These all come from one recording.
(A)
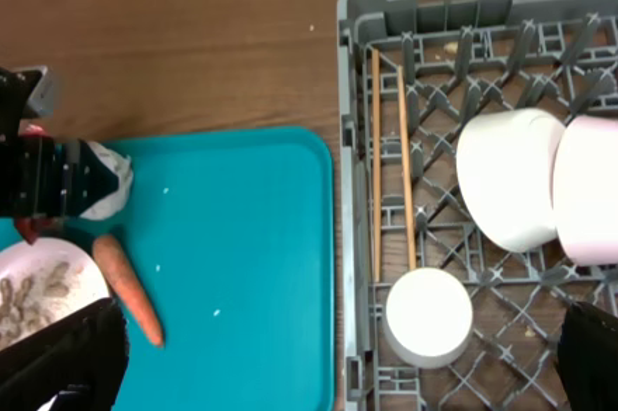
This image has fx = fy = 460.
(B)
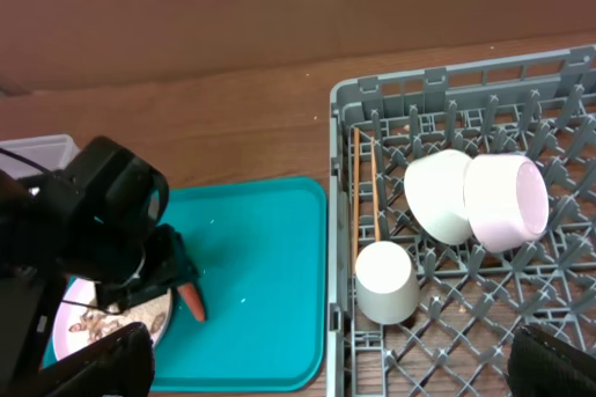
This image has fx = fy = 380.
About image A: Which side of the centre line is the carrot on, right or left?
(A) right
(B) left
B
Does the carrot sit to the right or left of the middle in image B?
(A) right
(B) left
B
